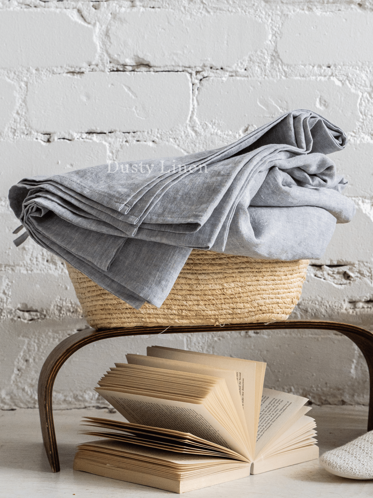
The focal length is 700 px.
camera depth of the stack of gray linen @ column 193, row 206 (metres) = 0.619
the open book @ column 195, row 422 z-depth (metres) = 0.654
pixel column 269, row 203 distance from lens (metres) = 0.669
